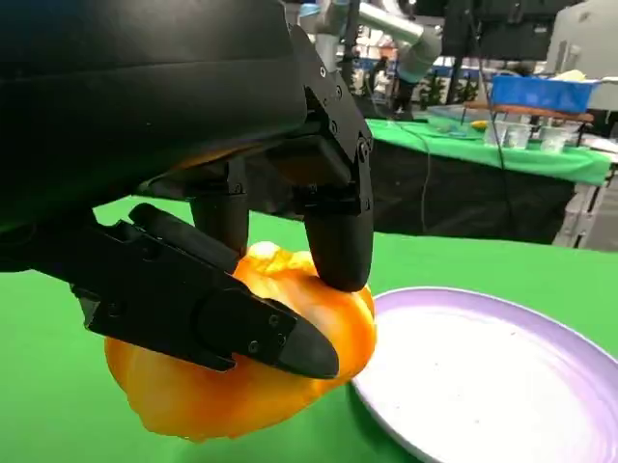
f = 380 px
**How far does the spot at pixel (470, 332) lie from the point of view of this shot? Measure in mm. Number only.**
319

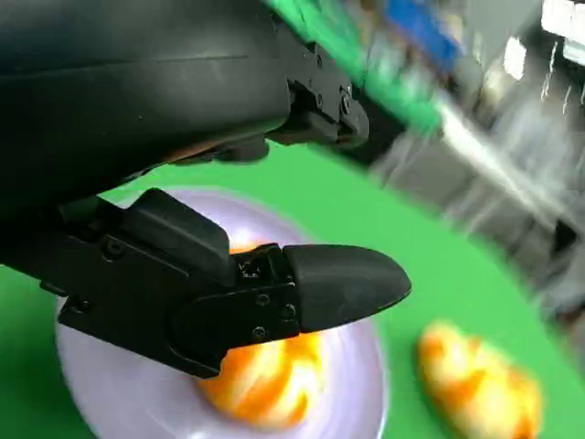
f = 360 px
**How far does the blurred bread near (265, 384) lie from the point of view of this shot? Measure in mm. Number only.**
170

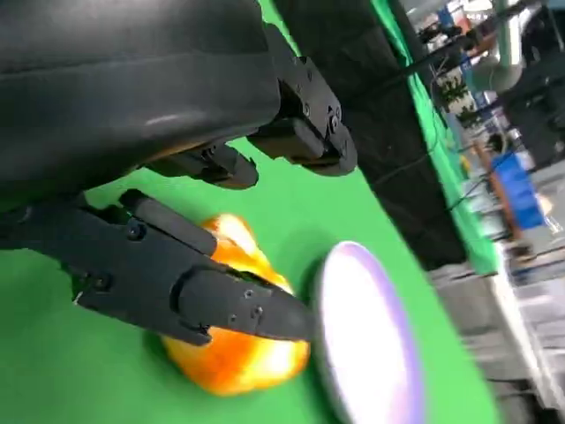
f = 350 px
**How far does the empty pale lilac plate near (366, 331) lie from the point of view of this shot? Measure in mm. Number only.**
355

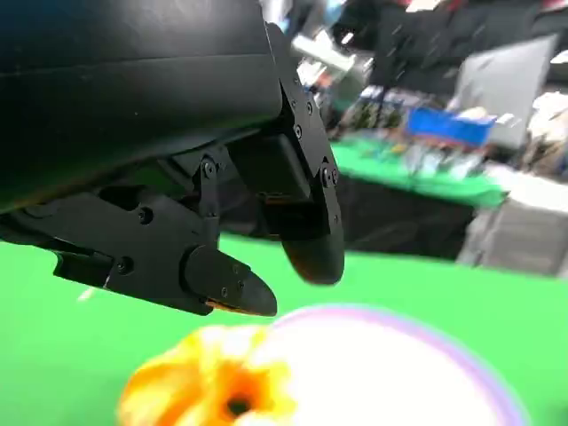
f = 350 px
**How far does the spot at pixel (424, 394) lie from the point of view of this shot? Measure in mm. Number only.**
273

